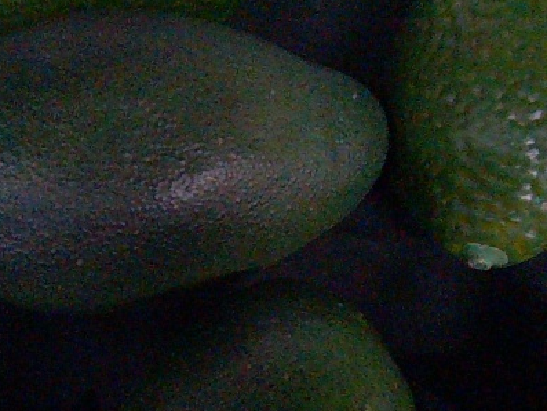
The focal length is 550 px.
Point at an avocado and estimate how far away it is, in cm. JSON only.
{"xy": [138, 157], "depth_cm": 8.1}
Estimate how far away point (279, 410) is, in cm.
7.9
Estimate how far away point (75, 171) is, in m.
0.081
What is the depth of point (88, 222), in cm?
8.1
